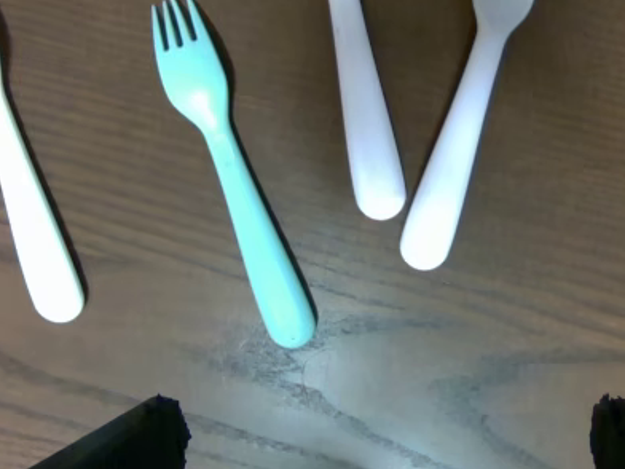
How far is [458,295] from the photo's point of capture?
0.231m

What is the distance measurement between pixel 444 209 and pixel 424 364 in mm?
74

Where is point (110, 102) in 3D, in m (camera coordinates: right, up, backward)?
(-0.087, 0.057, -0.240)

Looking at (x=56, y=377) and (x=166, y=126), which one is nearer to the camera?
(x=166, y=126)

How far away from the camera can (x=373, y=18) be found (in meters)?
0.220

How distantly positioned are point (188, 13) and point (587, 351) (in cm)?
23.3

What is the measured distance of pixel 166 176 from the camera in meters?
0.241

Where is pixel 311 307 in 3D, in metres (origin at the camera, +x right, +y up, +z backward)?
(0.000, -0.033, -0.240)

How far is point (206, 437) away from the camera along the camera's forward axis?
0.840 feet

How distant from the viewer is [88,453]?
7.6cm

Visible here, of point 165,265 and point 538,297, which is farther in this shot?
point 165,265

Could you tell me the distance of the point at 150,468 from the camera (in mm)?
91

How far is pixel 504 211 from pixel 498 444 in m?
0.113

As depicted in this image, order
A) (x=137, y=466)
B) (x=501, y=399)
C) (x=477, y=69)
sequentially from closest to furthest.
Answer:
(x=137, y=466)
(x=477, y=69)
(x=501, y=399)

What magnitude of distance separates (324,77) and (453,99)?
0.057 metres

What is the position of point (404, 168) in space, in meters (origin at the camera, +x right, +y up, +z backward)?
(0.041, 0.029, -0.226)

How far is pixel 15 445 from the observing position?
26.9 cm

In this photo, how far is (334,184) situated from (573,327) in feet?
0.423

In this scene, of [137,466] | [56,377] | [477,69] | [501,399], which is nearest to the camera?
[137,466]

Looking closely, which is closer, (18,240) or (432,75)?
(432,75)

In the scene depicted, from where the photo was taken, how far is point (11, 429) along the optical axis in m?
0.268

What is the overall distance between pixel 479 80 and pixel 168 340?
0.183 metres

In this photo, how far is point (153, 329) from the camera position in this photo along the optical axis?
25.2 cm
